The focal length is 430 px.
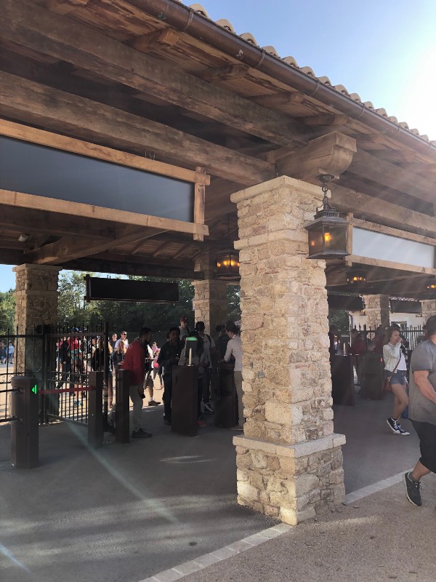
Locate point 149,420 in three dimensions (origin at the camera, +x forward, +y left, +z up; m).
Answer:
(8.59, 1.37, -2.59)

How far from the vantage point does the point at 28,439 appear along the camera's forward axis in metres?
5.59

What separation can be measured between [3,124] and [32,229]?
350 centimetres

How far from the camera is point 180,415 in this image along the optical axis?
727cm

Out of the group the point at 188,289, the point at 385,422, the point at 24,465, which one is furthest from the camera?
the point at 188,289

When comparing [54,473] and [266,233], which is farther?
[54,473]

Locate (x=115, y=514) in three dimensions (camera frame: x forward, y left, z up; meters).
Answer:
(4.13, 0.98, -2.14)

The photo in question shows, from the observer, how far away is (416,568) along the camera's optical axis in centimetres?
313

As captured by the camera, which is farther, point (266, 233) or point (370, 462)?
point (370, 462)

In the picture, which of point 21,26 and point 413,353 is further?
point 413,353

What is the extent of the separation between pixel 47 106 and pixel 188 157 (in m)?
1.31

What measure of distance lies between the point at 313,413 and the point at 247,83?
3.15 metres

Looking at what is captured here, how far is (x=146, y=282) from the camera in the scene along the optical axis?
10789 millimetres

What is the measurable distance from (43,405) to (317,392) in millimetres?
6101

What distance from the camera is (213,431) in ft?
24.5

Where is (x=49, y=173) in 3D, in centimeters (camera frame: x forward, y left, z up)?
(328, 129, 89)

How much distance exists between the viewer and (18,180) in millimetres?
3133

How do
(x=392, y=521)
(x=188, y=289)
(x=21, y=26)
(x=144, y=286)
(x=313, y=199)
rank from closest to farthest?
(x=21, y=26), (x=392, y=521), (x=313, y=199), (x=144, y=286), (x=188, y=289)

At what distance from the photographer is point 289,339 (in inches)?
162

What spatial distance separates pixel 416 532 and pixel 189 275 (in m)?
8.46

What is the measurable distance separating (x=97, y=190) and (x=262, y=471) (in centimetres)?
301

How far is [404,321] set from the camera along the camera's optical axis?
34844 millimetres

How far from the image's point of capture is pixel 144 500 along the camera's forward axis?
14.7ft
